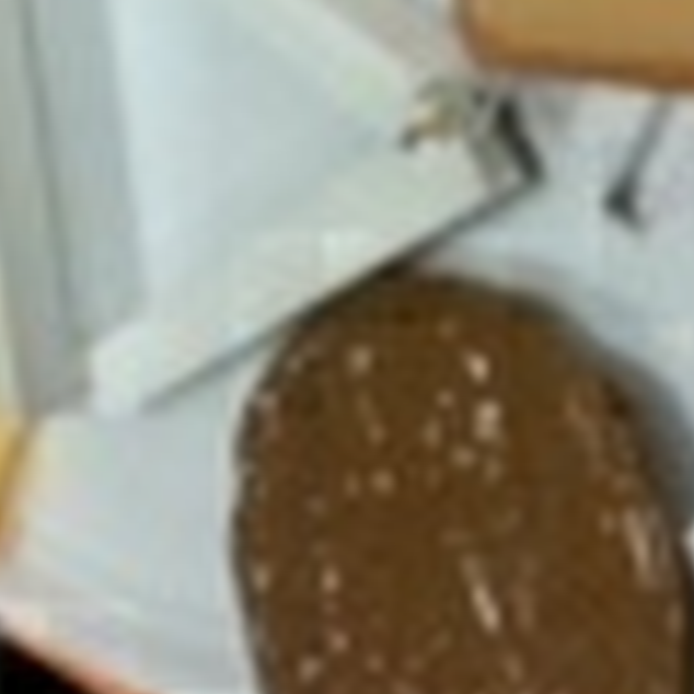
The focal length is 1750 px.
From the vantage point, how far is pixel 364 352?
20.1 centimetres

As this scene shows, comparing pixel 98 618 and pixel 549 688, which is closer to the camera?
pixel 549 688

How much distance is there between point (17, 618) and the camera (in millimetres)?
267

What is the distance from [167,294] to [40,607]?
0.063 meters

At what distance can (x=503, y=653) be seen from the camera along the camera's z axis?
0.189m

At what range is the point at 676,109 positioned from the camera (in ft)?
0.549

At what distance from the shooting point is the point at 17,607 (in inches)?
10.56

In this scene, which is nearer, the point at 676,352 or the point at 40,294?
the point at 676,352

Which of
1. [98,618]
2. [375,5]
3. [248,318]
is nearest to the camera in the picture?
[375,5]

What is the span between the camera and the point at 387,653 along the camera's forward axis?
20.4 cm

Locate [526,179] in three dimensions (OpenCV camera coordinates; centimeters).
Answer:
(1.9, -1.8, 18.2)

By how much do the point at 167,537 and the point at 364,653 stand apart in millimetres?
50

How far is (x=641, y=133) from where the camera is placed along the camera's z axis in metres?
0.171

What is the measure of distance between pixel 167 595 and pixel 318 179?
0.077 m

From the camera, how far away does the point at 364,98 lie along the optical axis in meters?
0.169

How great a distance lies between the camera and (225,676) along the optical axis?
9.31 inches

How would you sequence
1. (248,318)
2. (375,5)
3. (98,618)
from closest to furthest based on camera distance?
(375,5), (248,318), (98,618)

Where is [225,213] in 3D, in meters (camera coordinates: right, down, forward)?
(-0.015, -0.017, 0.217)

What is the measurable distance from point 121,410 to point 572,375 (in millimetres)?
75

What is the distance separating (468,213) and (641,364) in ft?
0.084

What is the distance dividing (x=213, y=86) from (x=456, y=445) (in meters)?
0.055

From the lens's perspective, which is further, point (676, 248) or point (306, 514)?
point (306, 514)

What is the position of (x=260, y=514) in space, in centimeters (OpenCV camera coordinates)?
(-1.1, 2.1, 22.0)
